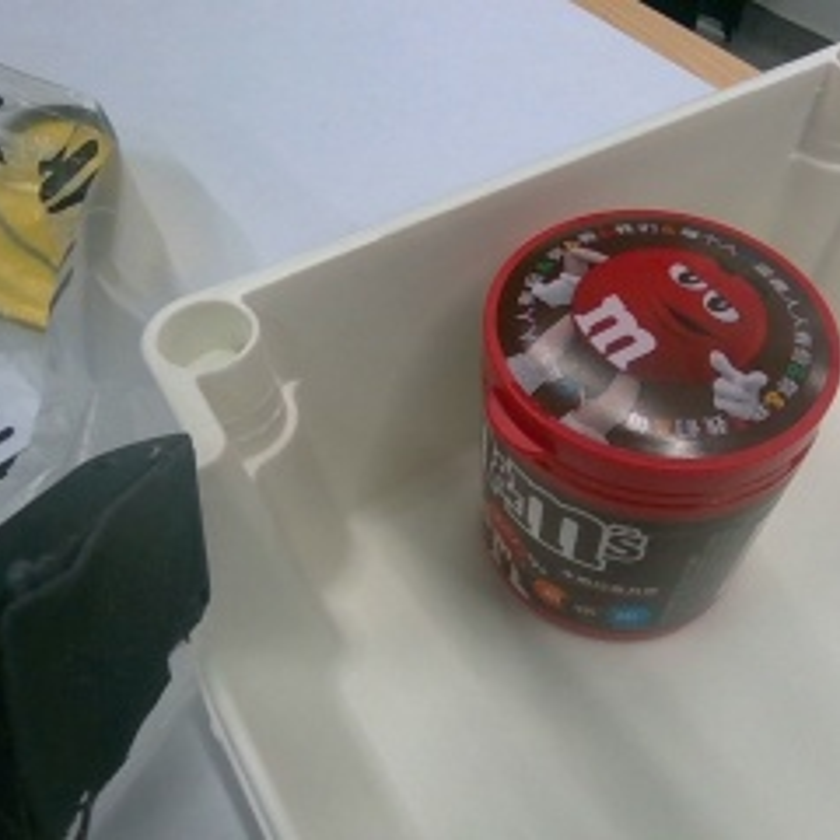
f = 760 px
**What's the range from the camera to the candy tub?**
123 mm.

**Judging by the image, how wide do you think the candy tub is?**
54 mm.

